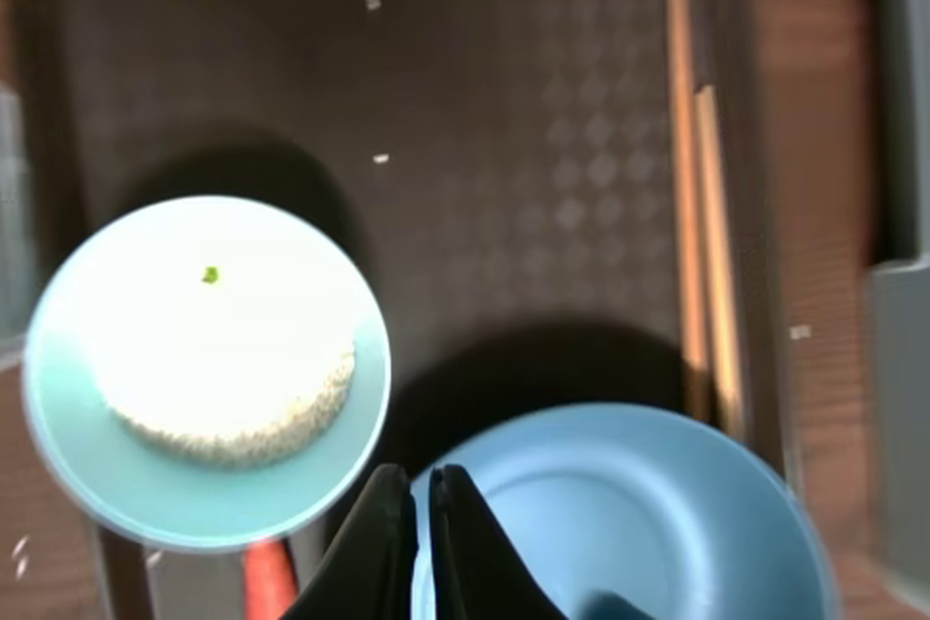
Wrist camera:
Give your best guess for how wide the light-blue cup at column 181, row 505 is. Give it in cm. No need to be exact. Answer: 12 centimeters
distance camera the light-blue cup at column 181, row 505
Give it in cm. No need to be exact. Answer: 23 centimeters
